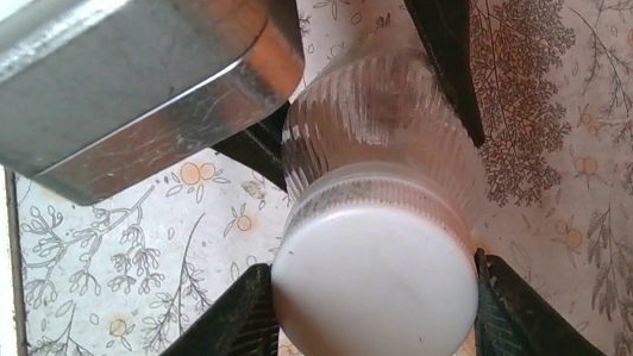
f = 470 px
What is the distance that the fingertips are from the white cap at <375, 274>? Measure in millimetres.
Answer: About 15 mm.
